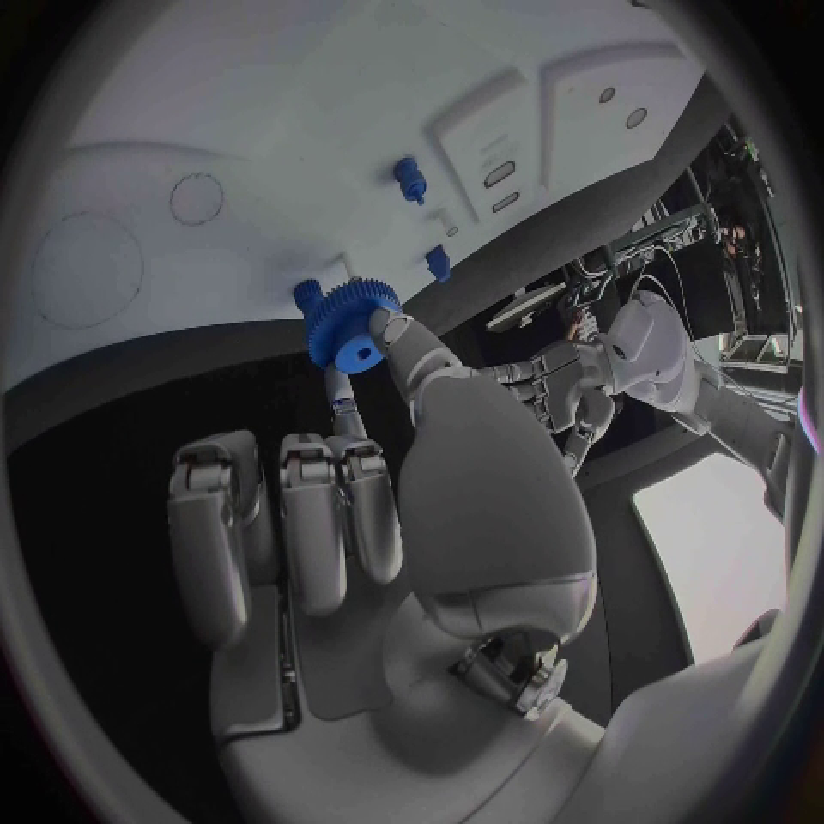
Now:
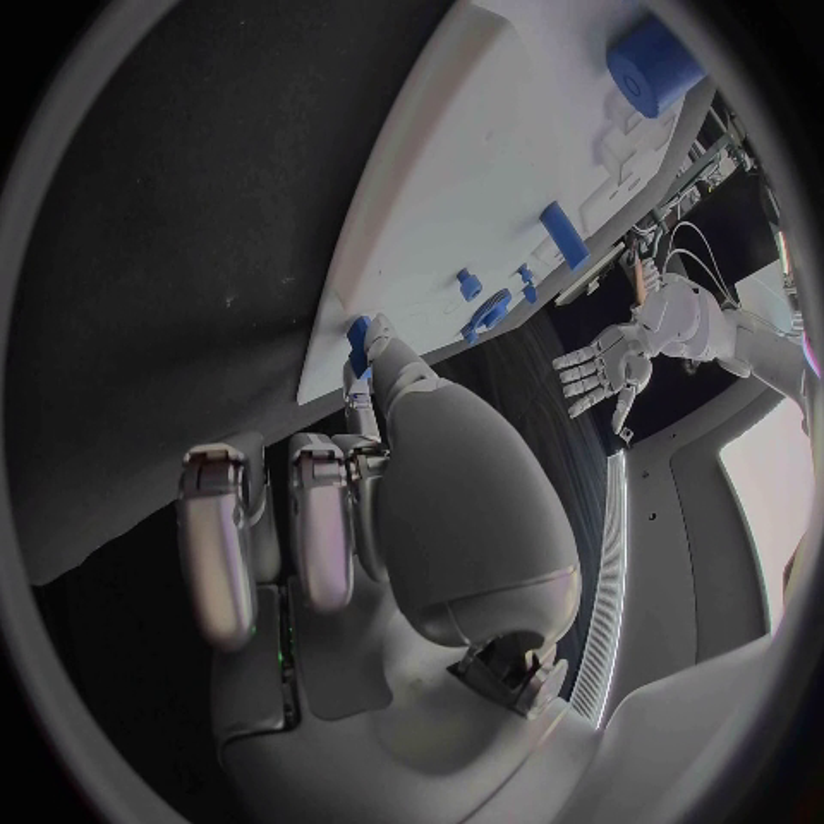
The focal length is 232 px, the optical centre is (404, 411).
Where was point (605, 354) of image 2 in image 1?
[548, 377]
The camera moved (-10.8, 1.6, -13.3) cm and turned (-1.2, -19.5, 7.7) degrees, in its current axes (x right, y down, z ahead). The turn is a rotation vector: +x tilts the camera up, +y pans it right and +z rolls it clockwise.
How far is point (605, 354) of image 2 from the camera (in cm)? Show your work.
Match in image 1: (548, 377)
Lens distortion: too large to triangulate
Estimated depth ≈ 28.5 cm
